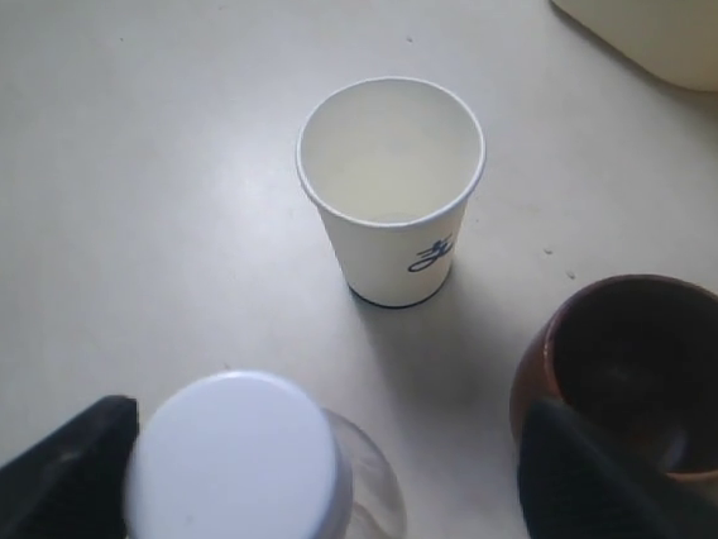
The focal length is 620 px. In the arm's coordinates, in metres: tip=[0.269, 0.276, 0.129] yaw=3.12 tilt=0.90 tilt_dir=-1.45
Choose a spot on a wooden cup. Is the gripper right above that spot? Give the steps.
Wooden cup: pixel (641, 363)
Spot straight below the gripper: (333, 440)
Gap right in the image ≈ 0.099 m
Gap up in the image ≈ 0.058 m
Image right, in the arm's axes = (cos(yaw), sin(yaw)) = (cos(3.12), sin(3.12)) = (-1.000, 0.022)
Image up, in the arm's axes = (-sin(yaw), cos(yaw)) = (-0.022, -1.000)
Move = gap right × image right + gap up × image up = 0.099 × (-1.000, 0.022) + 0.058 × (-0.022, -1.000) = (-0.100, -0.056) m
New position = tip + move = (0.269, 0.276) + (-0.100, -0.056) = (0.169, 0.220) m
Length of the move = √((-0.100)² + (-0.056)²) = 0.115 m
Lined up (within 0.02 m)? 0.115 ≥ 0.02, so no
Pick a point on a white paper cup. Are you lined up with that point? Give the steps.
White paper cup: pixel (392, 186)
Spot straight below the gripper: (333, 440)
Gap right in the image ≈ 0.008 m
Gap up in the image ≈ 0.162 m
Image right, in the arm's axes = (cos(yaw), sin(yaw)) = (cos(3.12), sin(3.12)) = (-1.000, 0.022)
Image up, in the arm's axes = (-sin(yaw), cos(yaw)) = (-0.022, -1.000)
Move = gap right × image right + gap up × image up = 0.008 × (-1.000, 0.022) + 0.162 × (-0.022, -1.000) = (-0.012, -0.162) m
New position = tip + move = (0.269, 0.276) + (-0.012, -0.162) = (0.257, 0.114) m
Length of the move = √((-0.012)² + (-0.162)²) = 0.162 m
Lined up (within 0.02 m)? 0.162 ≥ 0.02, so no
